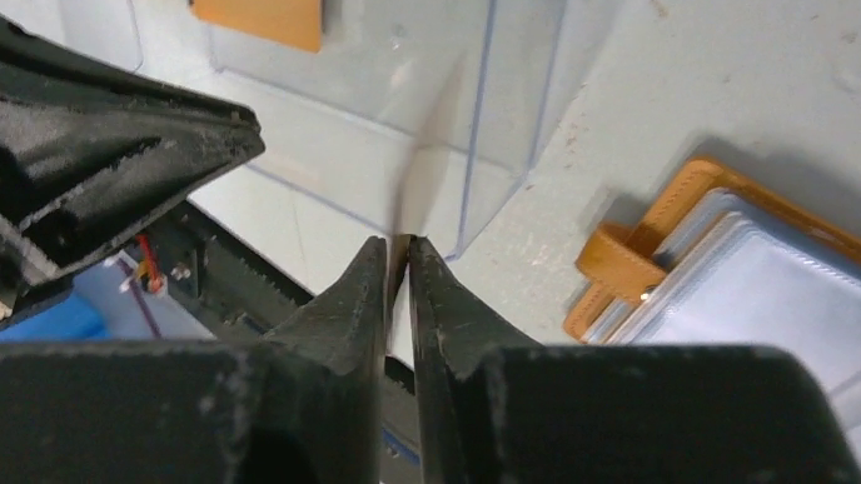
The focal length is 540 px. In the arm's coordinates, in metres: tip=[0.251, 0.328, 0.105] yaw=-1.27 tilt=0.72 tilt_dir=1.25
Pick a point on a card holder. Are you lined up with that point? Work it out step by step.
Card holder: pixel (615, 262)
Spot straight below the gripper: (531, 141)
Offset right in the image ≈ 0.043 m
Offset up in the image ≈ -0.034 m
Image right, in the arm's axes = (cos(yaw), sin(yaw)) = (cos(-1.27), sin(-1.27)) = (0.296, -0.955)
Image up, in the arm's axes = (-sin(yaw), cos(yaw)) = (0.955, 0.296)
Move = offset right × image right + offset up × image up = 0.043 × (0.296, -0.955) + (-0.034) × (0.955, 0.296) = (-0.020, -0.051) m
Goal = tip + move = (0.251, 0.328) + (-0.020, -0.051) = (0.231, 0.277) m
Length of the move = √((-0.020)² + (-0.051)²) = 0.055 m
Lined up (within 0.02 m)? 0.055 ≥ 0.02, so no
